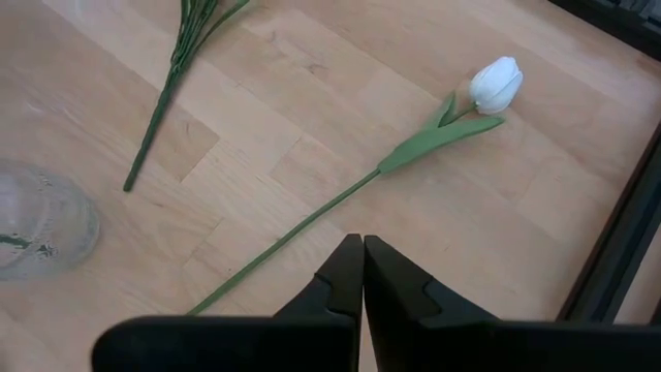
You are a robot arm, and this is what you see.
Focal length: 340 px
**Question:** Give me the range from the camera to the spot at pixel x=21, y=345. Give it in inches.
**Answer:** 8.8

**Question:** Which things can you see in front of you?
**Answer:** I can see a white tulip with a green stem, another bunch of green stems, a clear container, a wooden surface, some black frame-like parts and my dark gripper.

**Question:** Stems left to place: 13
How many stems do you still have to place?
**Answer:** 13 stems

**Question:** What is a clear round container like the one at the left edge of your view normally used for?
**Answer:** It is normally used for holding something, such as water or flowers.

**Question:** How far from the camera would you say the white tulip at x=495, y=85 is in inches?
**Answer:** 10.1

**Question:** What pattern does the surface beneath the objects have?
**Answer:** Wood grain in joined planks

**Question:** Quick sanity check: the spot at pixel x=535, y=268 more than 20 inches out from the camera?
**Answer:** Nope

